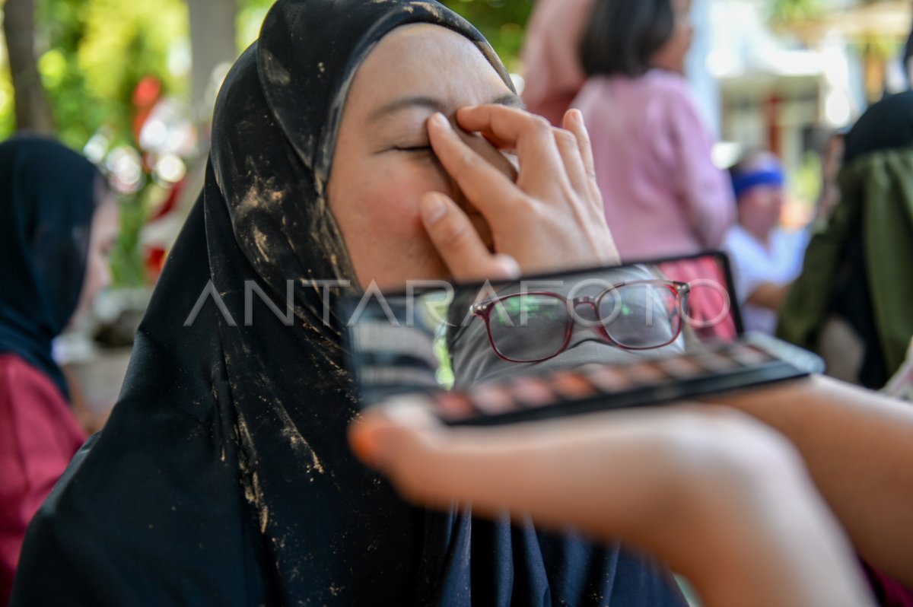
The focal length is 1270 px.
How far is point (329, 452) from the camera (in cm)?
150.3
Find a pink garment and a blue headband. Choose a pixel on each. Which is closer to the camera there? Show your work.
Pink garment: at (654, 166), depth ≈ 269.1 cm
Blue headband: at (757, 179), depth ≈ 378.2 cm
Compare the depths: 269.1 < 378.2
Closer: pink garment
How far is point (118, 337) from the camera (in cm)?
370.0
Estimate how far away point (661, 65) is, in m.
2.733
